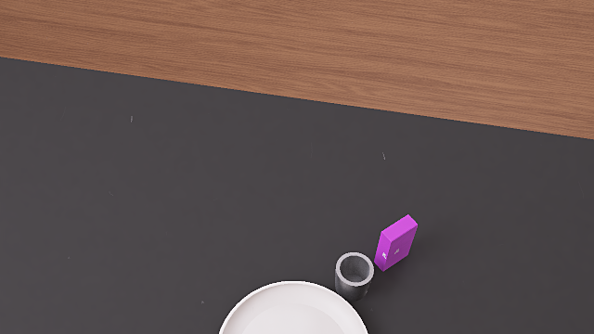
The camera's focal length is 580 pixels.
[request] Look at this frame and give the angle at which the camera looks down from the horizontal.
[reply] About 52 degrees.
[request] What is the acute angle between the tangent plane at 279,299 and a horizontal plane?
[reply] About 25 degrees.
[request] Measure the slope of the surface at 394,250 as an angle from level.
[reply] About 90 degrees.
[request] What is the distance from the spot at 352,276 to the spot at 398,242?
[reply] About 7.4 cm.
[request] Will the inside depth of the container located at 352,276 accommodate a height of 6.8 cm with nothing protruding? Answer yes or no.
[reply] No.
